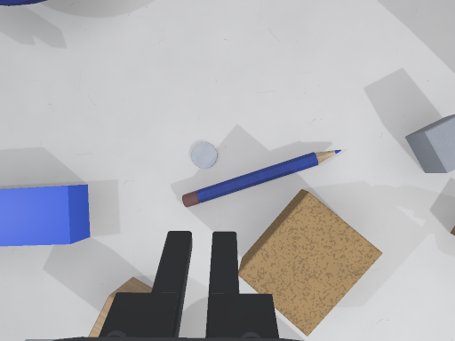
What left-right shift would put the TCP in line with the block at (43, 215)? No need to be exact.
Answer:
0.13 metres left
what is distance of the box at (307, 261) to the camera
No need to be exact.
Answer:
0.20 metres
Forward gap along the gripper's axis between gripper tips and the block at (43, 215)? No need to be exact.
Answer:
0.09 metres
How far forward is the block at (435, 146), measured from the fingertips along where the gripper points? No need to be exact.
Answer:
0.08 metres
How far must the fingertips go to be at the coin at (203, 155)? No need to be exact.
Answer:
0.12 metres
